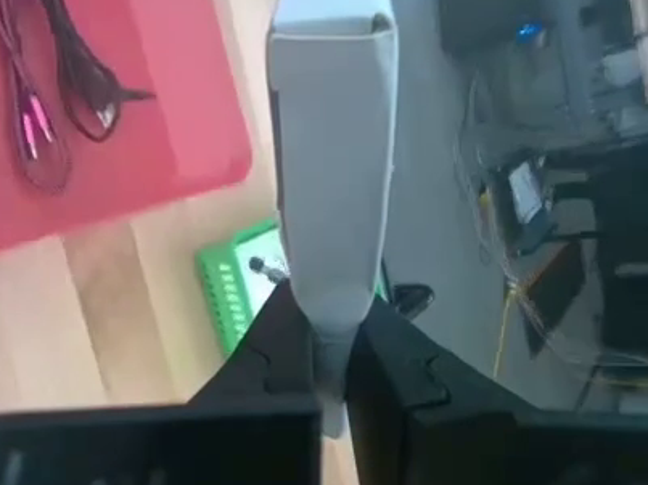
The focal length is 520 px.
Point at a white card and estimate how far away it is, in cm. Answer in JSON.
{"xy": [328, 151], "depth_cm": 6.6}
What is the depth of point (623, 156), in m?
3.040
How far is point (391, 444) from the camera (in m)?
0.062
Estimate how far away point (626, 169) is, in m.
3.097
